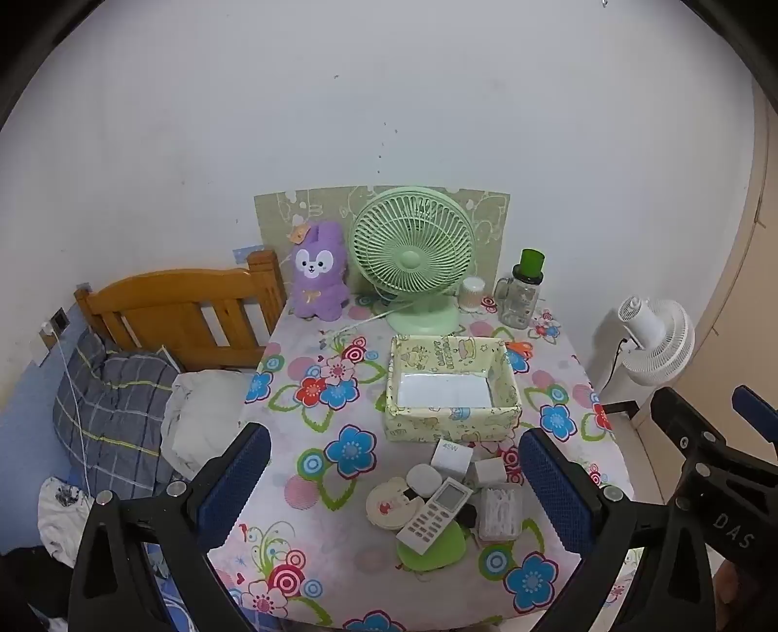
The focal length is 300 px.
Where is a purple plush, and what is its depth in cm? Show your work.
Position in the image: (320, 292)
Endpoints: (319, 223), (320, 319)
Size in pixels = √((320 − 319)² + (319 − 223)²) = 96 px
True size ≈ 22.1 cm
Depth = focal length × true size / size in pixels = 300 × 22.1 / 96 = 69.1 cm
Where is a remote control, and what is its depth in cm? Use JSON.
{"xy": [452, 494], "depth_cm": 37.4}
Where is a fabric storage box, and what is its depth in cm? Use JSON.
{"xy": [450, 387], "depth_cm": 53.2}
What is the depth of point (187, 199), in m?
0.563
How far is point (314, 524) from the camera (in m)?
0.357
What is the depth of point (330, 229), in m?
0.627
